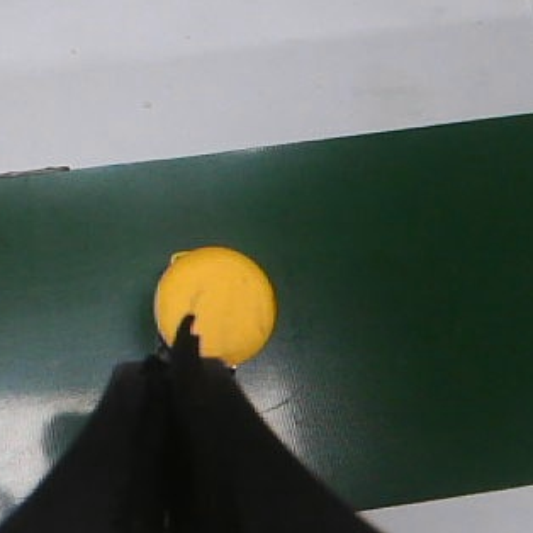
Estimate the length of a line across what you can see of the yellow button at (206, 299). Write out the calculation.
Physical size ≈ 4.3 cm
Endpoints: (158, 283), (274, 321)
Size in the image = sqrt((274 - 158)^2 + (321 - 283)^2) = 122 px
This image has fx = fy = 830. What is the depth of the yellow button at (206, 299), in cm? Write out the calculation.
Distance = focal length * physical size / size in the image = 830 * 4.3 / 122 = 29.3 cm
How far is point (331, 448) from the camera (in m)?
0.322
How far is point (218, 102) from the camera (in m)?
0.423
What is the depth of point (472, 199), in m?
0.348
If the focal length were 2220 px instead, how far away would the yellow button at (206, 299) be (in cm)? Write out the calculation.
Distance = focal length * physical size / size in the image = 2220 * 4.3 / 122 = 78.2 cm
